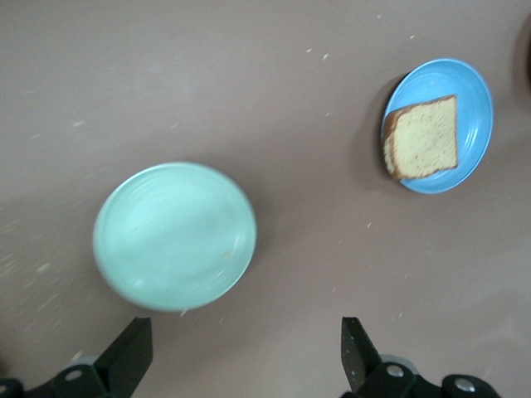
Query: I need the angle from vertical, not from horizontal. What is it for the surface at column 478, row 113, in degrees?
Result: 64
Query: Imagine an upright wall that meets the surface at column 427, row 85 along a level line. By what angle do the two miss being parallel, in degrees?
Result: 85
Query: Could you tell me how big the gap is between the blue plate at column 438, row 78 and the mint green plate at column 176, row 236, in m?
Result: 0.228
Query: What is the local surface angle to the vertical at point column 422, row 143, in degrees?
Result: 82
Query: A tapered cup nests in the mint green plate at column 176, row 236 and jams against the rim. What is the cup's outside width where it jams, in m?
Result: 0.190
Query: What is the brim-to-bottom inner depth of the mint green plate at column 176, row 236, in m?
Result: 0.015
